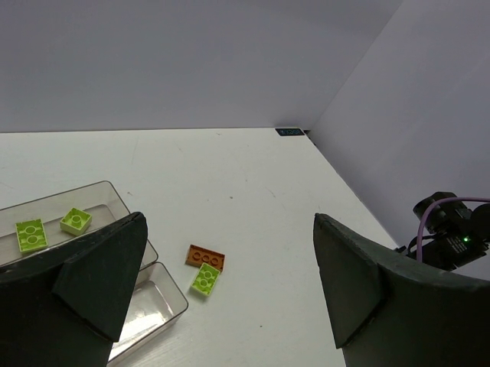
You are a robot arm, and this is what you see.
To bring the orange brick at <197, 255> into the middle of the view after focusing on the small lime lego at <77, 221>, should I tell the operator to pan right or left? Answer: Right.
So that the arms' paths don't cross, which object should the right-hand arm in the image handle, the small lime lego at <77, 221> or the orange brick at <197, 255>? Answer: The orange brick.
